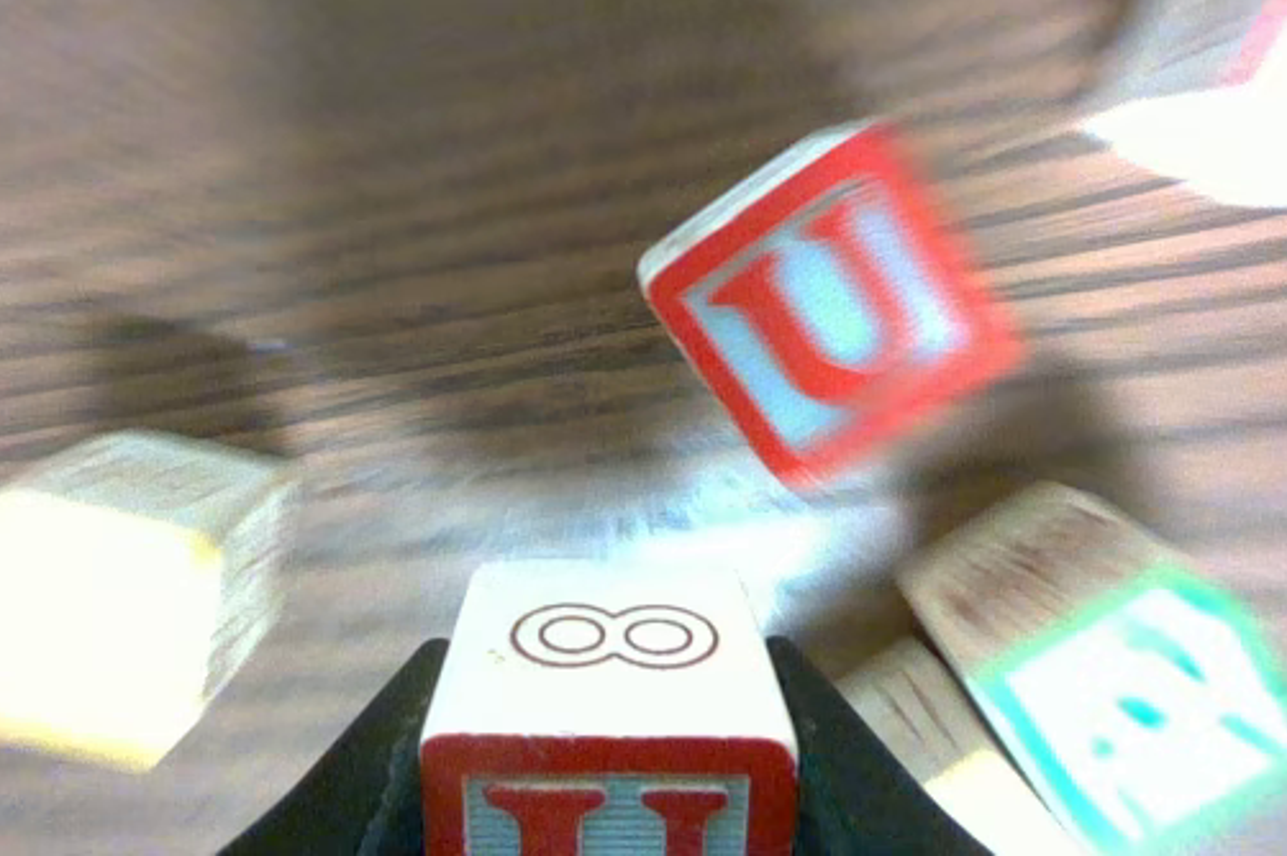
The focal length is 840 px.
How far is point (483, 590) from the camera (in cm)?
9.1
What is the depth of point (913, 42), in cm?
11.1
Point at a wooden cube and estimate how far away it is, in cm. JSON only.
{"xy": [831, 319], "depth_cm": 9.0}
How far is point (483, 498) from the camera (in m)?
0.129
